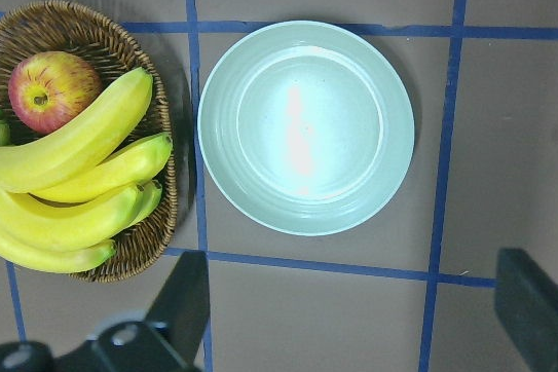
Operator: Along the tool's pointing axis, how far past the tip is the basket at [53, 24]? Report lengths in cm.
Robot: Along where the gripper points, the separation between its tips and the basket at [53, 24] is 30.2 centimeters.
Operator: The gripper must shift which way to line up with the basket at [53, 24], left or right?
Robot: To bring the tool in line with the basket at [53, 24], nudge it left.
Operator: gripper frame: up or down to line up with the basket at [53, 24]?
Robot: In the end effector's frame, the vertical direction toward the basket at [53, 24] is up.
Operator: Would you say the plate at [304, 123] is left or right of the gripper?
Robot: From the hand's current position, the plate at [304, 123] is to the left.
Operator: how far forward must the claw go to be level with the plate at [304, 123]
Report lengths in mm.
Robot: Along the tool axis, the plate at [304, 123] sits beyond the tool tip by 293 millimeters.
